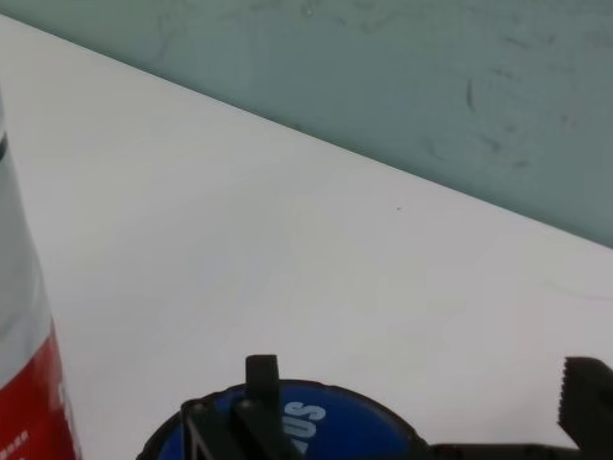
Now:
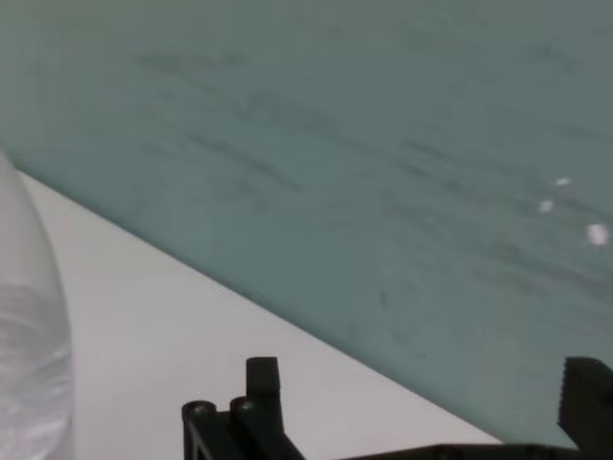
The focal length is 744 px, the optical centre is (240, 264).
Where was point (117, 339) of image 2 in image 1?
[151, 177]
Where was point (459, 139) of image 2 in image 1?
out of view
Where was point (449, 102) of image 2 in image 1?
out of view
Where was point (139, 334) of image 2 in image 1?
[176, 170]
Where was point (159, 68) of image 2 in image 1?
out of view
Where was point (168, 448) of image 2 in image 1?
[213, 284]
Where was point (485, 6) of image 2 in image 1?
out of view
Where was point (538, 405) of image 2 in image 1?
out of view
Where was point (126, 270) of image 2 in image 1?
[159, 107]
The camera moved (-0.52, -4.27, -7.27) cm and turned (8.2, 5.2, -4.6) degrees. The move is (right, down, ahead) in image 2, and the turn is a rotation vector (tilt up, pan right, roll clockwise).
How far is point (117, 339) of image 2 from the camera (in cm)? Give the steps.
Match in image 1: (151, 177)
Lens distortion: small
With the camera's turn undone = (151, 177) rotated by (-8.2, -5.2, 4.6) degrees = (86, 274)
Shift in y = 274 - 339 = -65 px
Pixels from centre = 274 - 264 = 10 px
Depth = (focal length × move down - pixels from centre × move ahead) / shift = (744 × (-4.27) - 10 × (-7.27)) / (-65) = (-3176.88 - (-72.7)) / (-65) = -3104.18 / (-65) = 47.8 cm
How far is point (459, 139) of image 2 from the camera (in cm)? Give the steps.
Match in image 1: out of view, so can't triangulate
Depth by eye ≈ 37.7 cm
